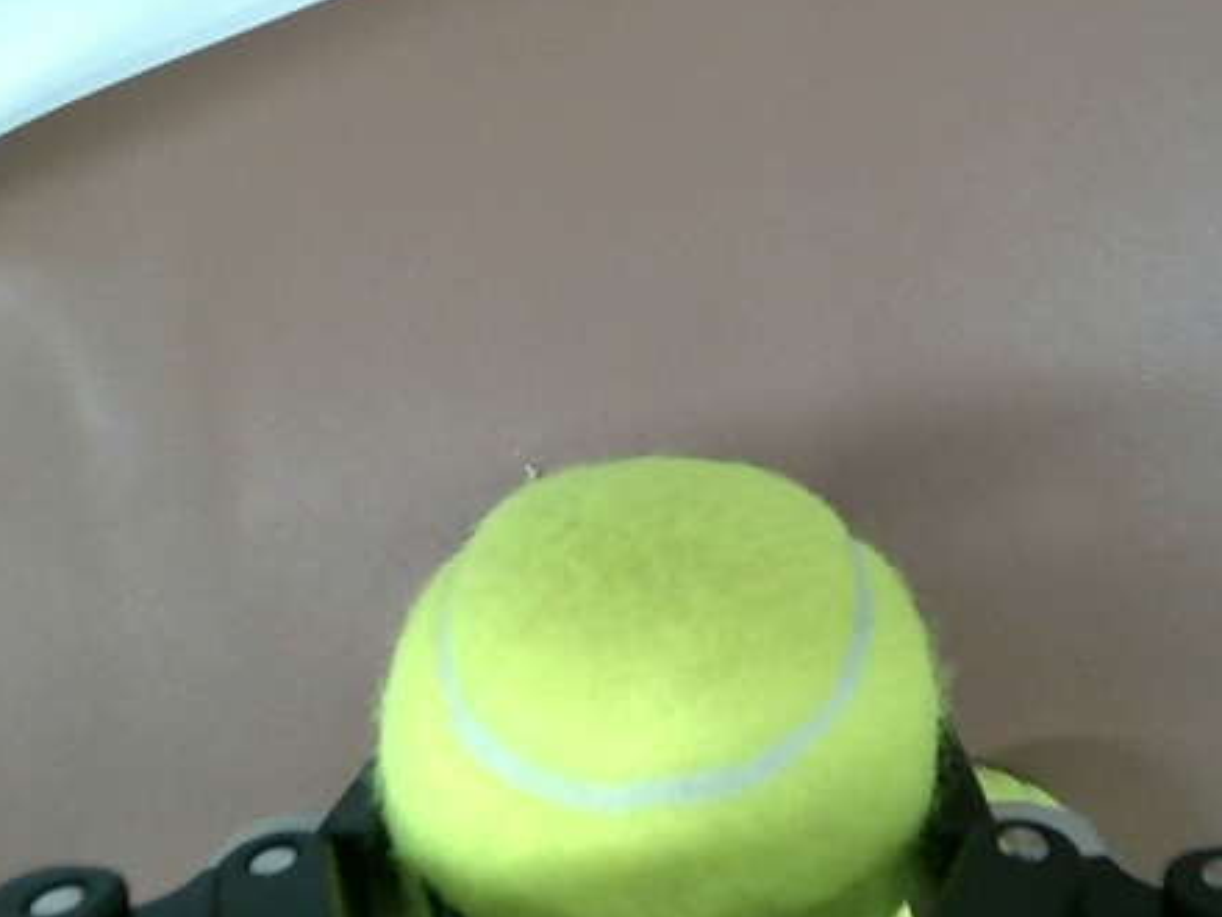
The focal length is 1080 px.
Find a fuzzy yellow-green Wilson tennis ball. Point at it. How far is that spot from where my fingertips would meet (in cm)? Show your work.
Where the fingertips would meet: pixel (677, 740), depth ≈ 16.4 cm
Fuzzy yellow-green Wilson tennis ball: pixel (665, 707), depth ≈ 10.7 cm
Ahead = object depth - fingertip depth = 10.7 - 16.4 = -5.7 cm
Right of the fingertips ≈ 0.3 cm
Down from the fingertips ≈ -2.4 cm
Distance = √(ahead² + right² + down²) = √((-5.7)² + 0.3² + (-2.4)²) = 6.2 cm
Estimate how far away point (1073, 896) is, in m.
0.10
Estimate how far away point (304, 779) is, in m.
0.41
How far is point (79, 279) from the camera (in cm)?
45.0
